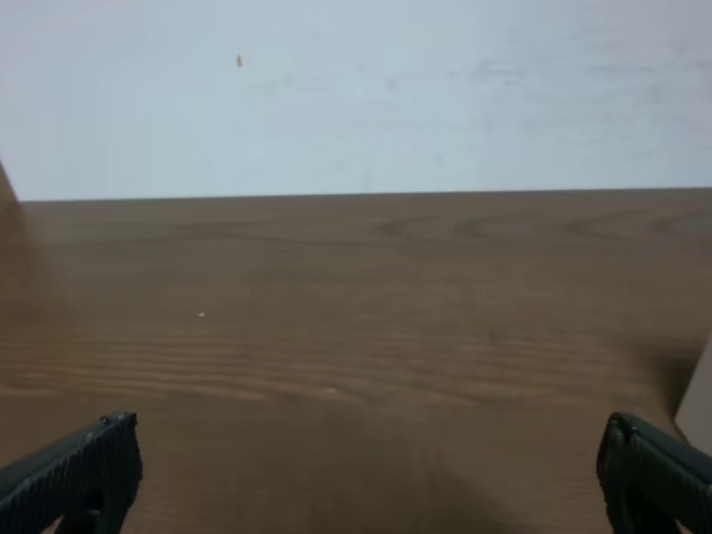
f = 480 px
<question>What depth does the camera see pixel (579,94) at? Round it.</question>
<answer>It's about 52cm away.</answer>
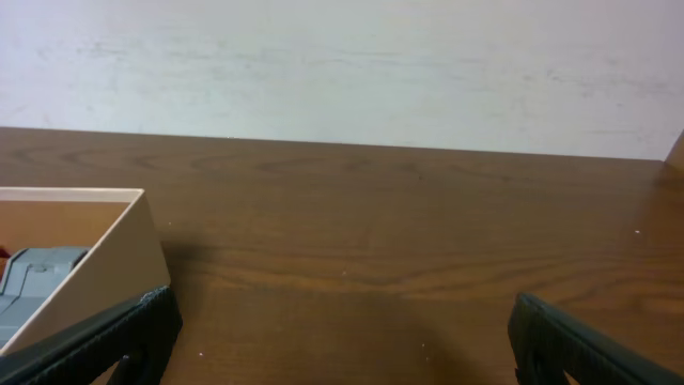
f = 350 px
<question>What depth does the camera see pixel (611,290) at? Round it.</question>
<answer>It's about 34cm away.</answer>
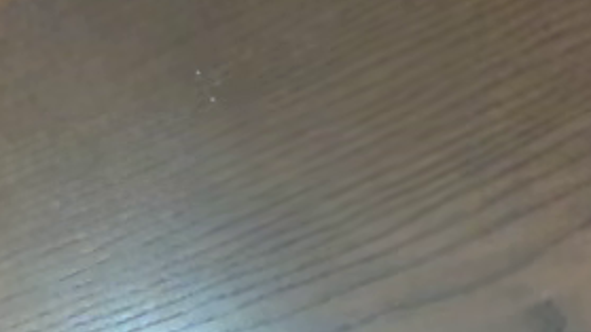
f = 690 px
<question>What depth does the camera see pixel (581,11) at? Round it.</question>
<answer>It's about 27cm away.</answer>
